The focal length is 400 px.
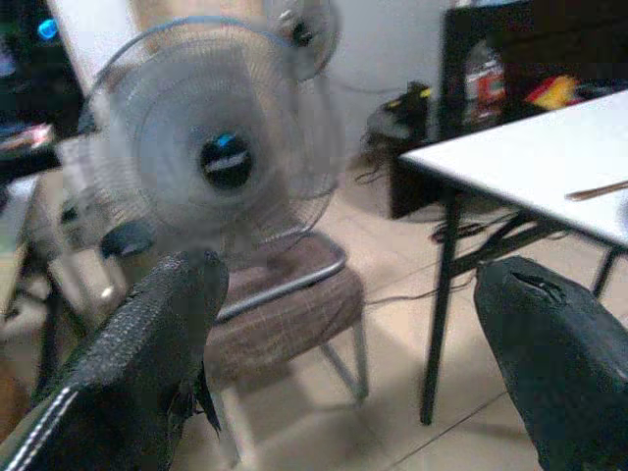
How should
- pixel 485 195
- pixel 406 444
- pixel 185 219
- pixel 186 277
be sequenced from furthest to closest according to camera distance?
pixel 406 444, pixel 185 219, pixel 485 195, pixel 186 277

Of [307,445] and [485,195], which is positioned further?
[307,445]

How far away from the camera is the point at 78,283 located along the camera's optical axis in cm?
87.9

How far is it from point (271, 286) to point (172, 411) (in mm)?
755

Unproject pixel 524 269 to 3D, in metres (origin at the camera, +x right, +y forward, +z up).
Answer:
(0.045, 0.086, -0.007)

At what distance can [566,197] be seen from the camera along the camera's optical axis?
49.0cm

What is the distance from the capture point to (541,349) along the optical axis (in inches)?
2.94

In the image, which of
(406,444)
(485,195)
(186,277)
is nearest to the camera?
(186,277)

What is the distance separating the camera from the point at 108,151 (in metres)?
0.623

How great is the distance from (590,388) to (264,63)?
2.327 feet

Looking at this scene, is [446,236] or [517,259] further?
[446,236]

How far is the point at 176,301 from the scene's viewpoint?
72mm

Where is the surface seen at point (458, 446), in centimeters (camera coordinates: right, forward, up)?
(31.2, 87.7, -46.7)

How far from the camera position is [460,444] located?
883 mm

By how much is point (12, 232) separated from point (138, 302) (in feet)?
2.111

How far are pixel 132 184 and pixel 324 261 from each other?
402 millimetres

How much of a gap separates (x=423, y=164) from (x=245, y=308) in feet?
1.380

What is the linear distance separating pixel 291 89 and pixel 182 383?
0.714 meters

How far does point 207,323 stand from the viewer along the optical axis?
89 millimetres

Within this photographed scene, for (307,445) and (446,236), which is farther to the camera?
(307,445)

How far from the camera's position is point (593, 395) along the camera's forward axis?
0.206 feet

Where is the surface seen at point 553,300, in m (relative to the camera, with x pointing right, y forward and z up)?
(0.044, 0.074, -0.012)

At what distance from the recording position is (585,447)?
2.53 inches
